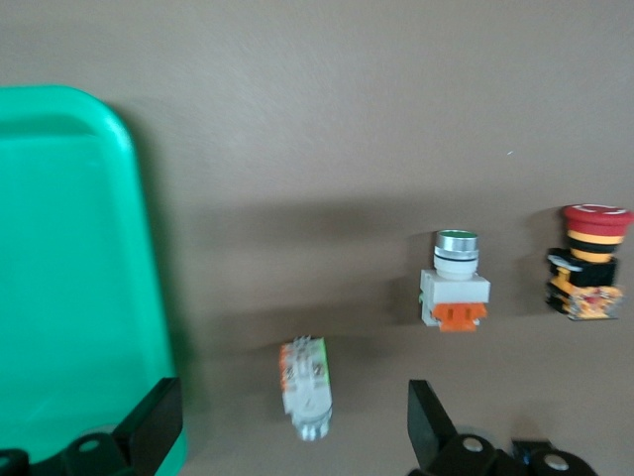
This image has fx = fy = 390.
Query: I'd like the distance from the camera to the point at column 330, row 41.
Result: roughly 0.239 m
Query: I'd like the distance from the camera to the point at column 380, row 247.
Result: roughly 0.272 m
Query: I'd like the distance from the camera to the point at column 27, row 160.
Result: roughly 0.242 m
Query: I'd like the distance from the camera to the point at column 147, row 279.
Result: roughly 0.232 m
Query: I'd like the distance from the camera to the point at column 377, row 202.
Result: roughly 0.264 m
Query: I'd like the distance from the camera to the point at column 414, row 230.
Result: roughly 0.270 m
